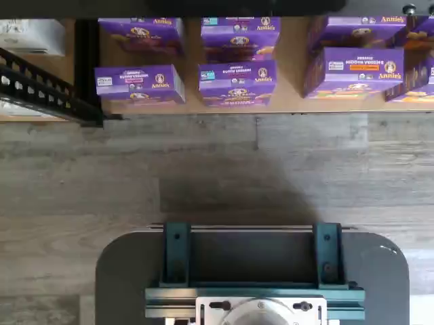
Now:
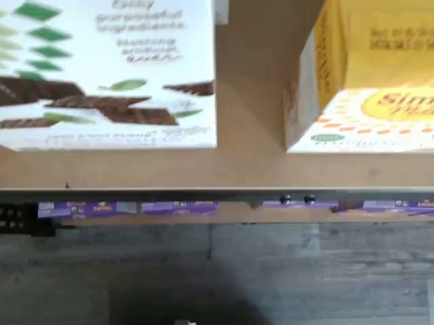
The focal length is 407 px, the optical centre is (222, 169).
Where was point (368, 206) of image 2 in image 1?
[432, 82]
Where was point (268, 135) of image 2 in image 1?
out of view
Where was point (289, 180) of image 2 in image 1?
out of view
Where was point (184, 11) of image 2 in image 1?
out of view
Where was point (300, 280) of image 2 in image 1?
[347, 170]
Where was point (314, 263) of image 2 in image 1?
[361, 154]
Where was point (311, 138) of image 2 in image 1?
out of view
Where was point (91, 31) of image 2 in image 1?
out of view
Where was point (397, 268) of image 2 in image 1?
out of view
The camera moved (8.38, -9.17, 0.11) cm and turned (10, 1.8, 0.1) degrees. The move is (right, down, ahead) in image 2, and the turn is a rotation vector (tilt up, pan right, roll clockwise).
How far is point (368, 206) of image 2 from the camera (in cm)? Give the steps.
Same point in image 1: (432, 82)
Lens distortion: small
Without the rotation = (432, 82) rotated by (-10, -1.8, -0.1) degrees = (412, 155)
Parallax in y = 155 − 206 = -51 px
Pixels from centre = 155 − 169 = -14 px
Depth = (focal length × move down − pixels from centre × move ahead) ÷ parallax = (407 × (-9.17) − (-14) × 0.11) ÷ (-51) = (-3732.19 − (-1.54)) ÷ (-51) = -3730.65 ÷ (-51) = 73.2 cm
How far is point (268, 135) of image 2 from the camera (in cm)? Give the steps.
Same point in image 1: out of view, so can't triangulate
Depth by eye ≈ 29.5 cm
